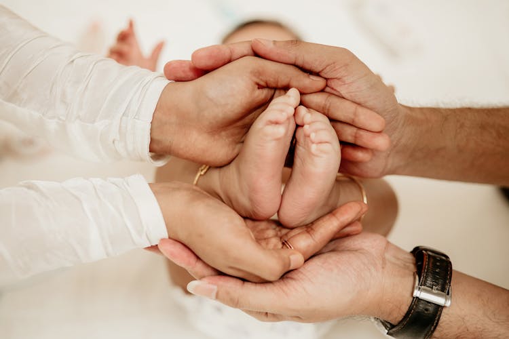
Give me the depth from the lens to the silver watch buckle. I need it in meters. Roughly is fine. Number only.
0.40

